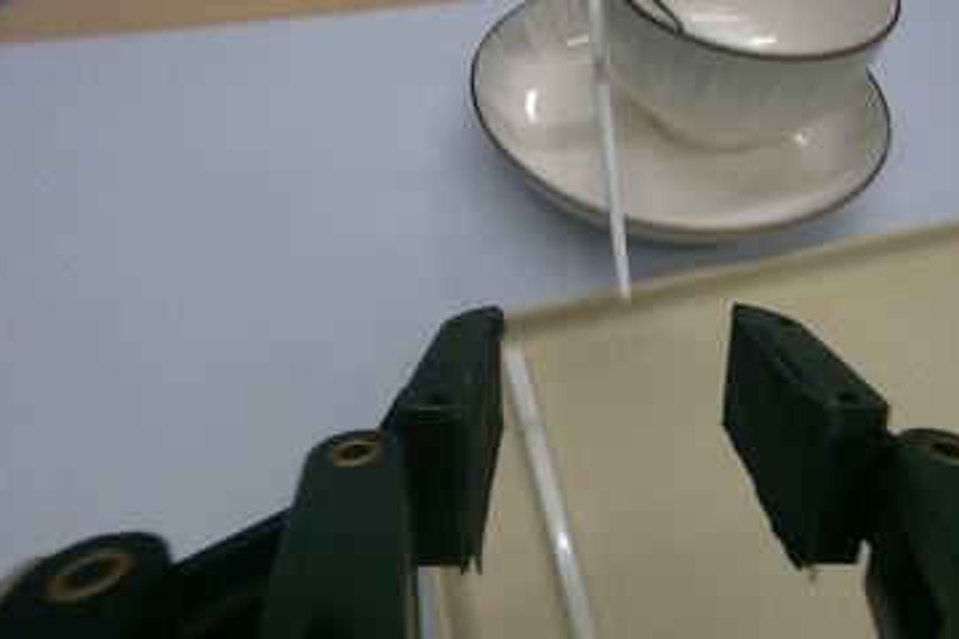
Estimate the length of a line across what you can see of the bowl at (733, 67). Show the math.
Actual span ≈ 9.5 cm
Edge pixels: (611, 74), (864, 74)
Span in pixels = 864 - 611 = 253 px
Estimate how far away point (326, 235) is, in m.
0.234
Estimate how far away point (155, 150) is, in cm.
25.8
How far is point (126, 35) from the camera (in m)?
0.307
